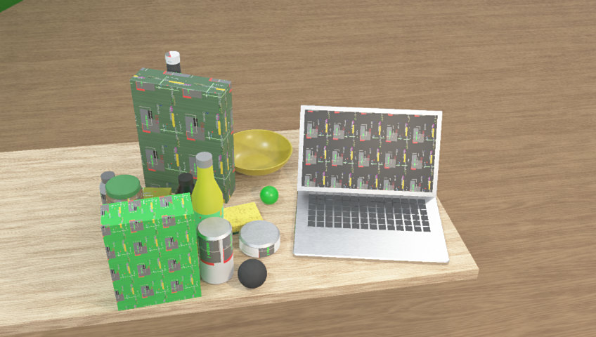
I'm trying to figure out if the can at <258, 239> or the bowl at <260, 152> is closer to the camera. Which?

the can

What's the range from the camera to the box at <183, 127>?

1.32 m

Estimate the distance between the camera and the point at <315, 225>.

1.35 m

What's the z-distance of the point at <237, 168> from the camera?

1.45 m

